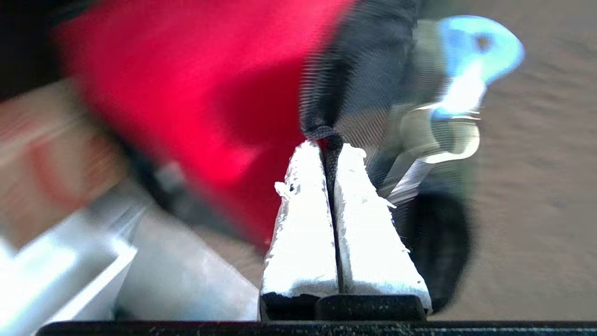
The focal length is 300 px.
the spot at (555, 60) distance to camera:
233 mm.
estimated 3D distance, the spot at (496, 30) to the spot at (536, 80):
53 mm.
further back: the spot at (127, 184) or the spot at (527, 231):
The spot at (127, 184).
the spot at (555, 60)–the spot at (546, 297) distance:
288 mm.
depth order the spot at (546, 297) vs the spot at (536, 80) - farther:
The spot at (546, 297).
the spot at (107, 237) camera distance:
637 mm.
